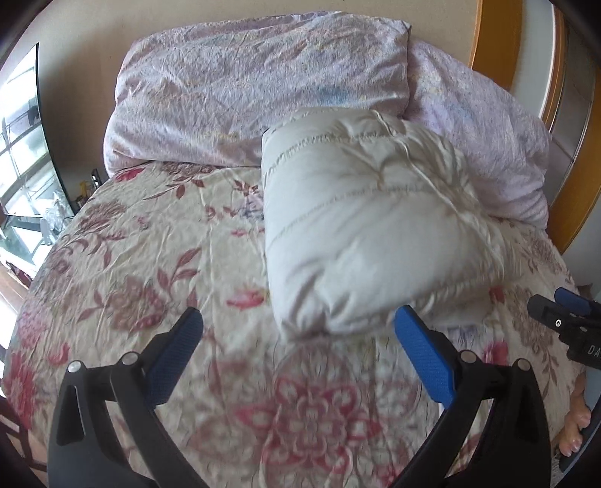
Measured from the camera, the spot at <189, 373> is 16 centimetres away.
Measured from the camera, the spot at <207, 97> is 34 centimetres away.
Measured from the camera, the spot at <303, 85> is 32 centimetres away.
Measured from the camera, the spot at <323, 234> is 16 centimetres away.
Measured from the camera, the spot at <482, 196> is 38 centimetres away.
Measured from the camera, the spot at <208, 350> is 17 centimetres away.
